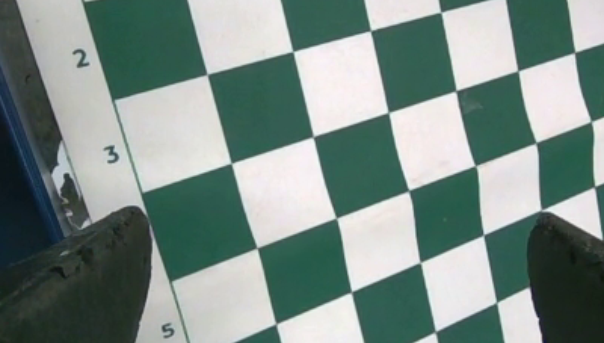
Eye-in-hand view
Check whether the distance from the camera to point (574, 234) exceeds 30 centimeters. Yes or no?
no
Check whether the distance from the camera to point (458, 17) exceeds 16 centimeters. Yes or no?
yes
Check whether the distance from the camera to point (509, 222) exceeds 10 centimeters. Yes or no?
yes
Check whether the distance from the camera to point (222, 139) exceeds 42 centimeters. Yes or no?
no
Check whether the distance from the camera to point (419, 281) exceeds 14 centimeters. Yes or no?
yes
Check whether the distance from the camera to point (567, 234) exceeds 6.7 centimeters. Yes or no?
yes
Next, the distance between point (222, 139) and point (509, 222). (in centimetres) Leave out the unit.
15
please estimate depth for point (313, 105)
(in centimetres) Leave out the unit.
28
